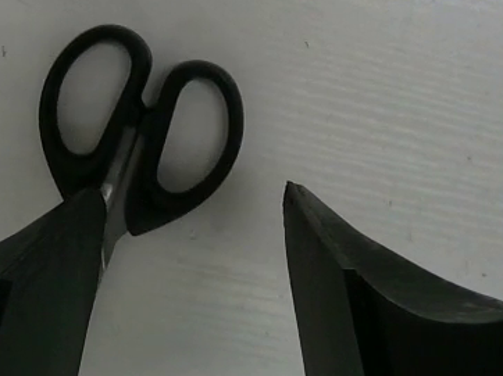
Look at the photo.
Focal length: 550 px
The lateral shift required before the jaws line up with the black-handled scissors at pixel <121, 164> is 1 inch to the left.
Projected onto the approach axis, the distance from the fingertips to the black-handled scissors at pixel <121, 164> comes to 1 inch.
